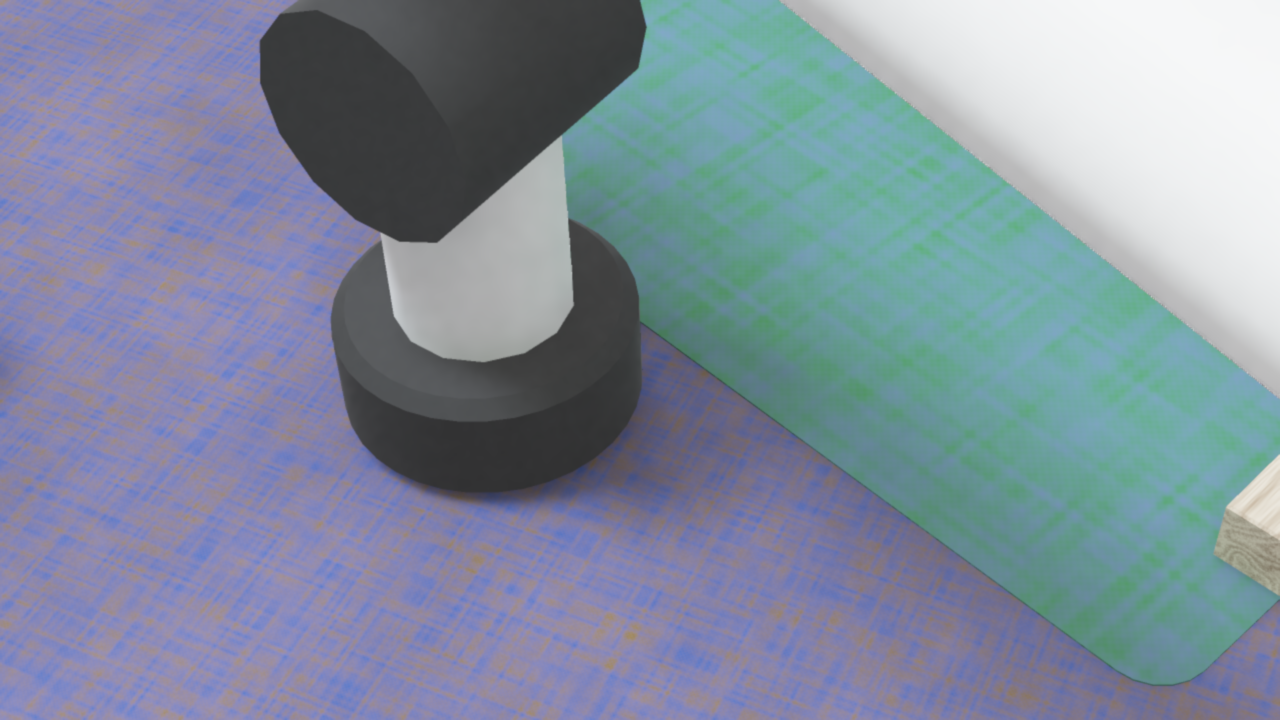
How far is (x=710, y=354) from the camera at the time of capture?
56.0 centimetres

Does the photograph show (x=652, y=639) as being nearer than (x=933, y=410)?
Yes

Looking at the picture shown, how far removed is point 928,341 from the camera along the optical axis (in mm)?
561

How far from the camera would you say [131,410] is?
0.553 meters

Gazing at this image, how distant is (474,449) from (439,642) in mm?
49

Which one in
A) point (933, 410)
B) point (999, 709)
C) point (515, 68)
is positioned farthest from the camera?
point (933, 410)

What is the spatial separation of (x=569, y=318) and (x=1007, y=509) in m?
0.121

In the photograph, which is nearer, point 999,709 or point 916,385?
point 999,709

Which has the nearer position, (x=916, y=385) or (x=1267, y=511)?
(x=1267, y=511)

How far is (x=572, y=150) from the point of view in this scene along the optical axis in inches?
24.49

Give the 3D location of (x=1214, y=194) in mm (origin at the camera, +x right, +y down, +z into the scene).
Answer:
(71, -21, 255)

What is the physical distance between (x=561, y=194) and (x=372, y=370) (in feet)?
0.217

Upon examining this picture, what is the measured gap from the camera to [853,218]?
59.7 centimetres

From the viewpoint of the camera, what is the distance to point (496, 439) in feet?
1.670

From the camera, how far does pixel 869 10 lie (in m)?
0.283

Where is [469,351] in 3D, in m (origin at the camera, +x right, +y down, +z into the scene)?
(-0.043, -0.002, 0.511)

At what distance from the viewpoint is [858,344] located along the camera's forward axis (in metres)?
0.561

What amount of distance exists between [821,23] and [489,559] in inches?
9.77

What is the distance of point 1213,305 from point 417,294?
0.894ft

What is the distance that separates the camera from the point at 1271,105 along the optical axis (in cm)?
25.2

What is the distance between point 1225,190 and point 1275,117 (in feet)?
0.035

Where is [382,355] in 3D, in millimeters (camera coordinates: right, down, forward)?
(-65, -1, 515)

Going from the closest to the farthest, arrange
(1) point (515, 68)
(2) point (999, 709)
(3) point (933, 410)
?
1. (1) point (515, 68)
2. (2) point (999, 709)
3. (3) point (933, 410)
